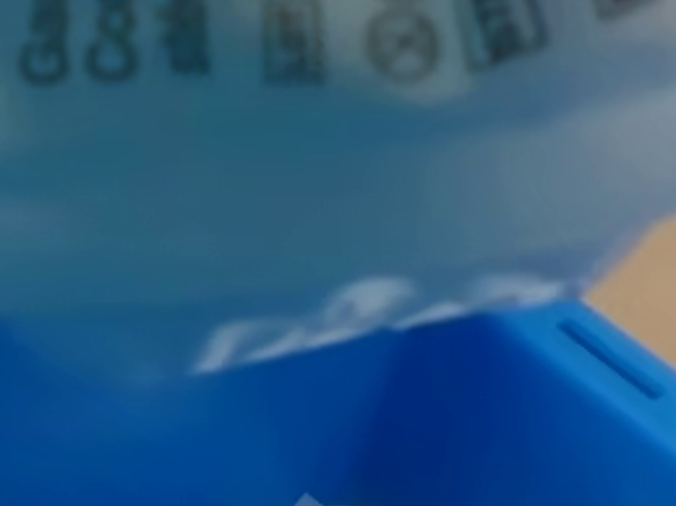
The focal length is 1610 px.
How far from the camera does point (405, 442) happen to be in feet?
1.059

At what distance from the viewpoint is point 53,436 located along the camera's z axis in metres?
0.255

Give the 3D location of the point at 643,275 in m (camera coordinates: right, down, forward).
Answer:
(0.069, 0.005, 0.379)

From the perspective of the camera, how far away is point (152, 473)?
279 millimetres

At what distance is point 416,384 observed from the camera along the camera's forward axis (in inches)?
12.34

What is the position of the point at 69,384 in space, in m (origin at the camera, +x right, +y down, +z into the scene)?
(-0.042, 0.021, 0.250)

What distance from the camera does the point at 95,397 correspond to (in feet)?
0.840

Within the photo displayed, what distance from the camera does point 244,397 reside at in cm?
28.3

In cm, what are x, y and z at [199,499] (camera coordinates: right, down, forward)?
(-2.5, 4.5, 29.5)

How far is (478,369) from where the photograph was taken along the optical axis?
0.985 ft

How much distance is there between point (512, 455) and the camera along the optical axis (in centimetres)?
30.2

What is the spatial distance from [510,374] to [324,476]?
0.156 ft

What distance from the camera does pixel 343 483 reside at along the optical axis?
328 mm
